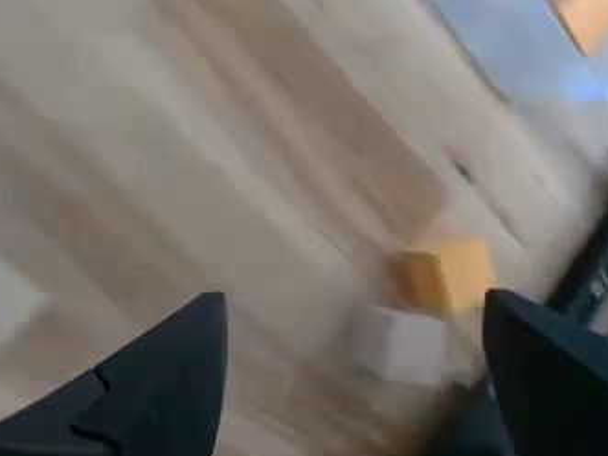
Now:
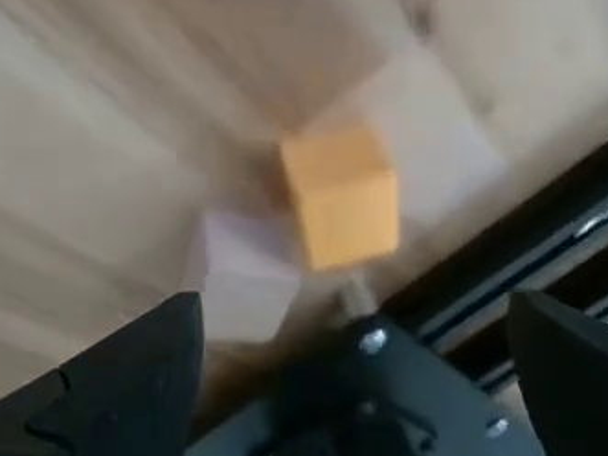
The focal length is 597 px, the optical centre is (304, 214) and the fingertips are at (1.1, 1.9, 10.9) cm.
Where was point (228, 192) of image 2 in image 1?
[377, 290]
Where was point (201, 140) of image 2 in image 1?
[360, 250]
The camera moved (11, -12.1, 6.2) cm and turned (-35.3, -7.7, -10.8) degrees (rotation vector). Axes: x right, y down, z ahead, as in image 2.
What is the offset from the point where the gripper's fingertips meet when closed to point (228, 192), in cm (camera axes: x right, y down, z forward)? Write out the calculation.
In image 1: (377, 290)
Lens distortion: small
Corrected for the turn = (377, 290) rotated by (35.3, 7.7, 10.8) degrees = (497, -81)
Disparity in y = -81 − 192 = -273 px
Pixels from centre = -81 − 214 = -295 px
Depth = (focal length × move down − pixels from centre × move ahead) ÷ disparity = (597 × (-12.1) − (-295) × 6.2) ÷ (-273) = (-7223.7 − (-1829)) ÷ (-273) = -5394.7 ÷ (-273) = 19.8 cm
Right of the camera = (x − centre x) × depth ÷ focal length = (228 − 304) × 19.8 ÷ 597 = -2.5 cm
Down from the camera = (y − centre y) × depth ÷ focal length = (192 − 214) × 19.8 ÷ 597 = -0.7 cm
From the fingertips = (right, down, depth) − fingertips = (-2.5, -0.7, 19.8) − (1.1, 1.9, 10.9) = (-3.6, -2.6, 8.9) cm
Between the fingers? no
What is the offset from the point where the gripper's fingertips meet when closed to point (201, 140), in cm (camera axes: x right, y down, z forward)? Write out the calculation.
In image 1: (360, 250)
Lens distortion: small
Corrected for the turn = (360, 250) rotated by (35.3, 7.7, 10.8) degrees = (492, -137)
Disparity in x = 492 − 201 = 291 px
Pixels from centre = 492 − 304 = 188 px
Depth = (focal length × move right − pixels from centre × move ahead) ÷ disparity = (597 × 11 − 188 × 6.2) ÷ 291 = (6567 − 1165.6) ÷ 291 = 5401.4 ÷ 291 = 18.6 cm
Right of the camera = (x − centre x) × depth ÷ focal length = (201 − 304) × 18.6 ÷ 597 = -3.2 cm
Down from the camera = (y − centre y) × depth ÷ focal length = (140 − 214) × 18.6 ÷ 597 = -2.3 cm
From the fingertips = (right, down, depth) − fingertips = (-3.2, -2.3, 18.6) − (1.1, 1.9, 10.9) = (-4.3, -4.2, 7.7) cm
Between the fingers? no
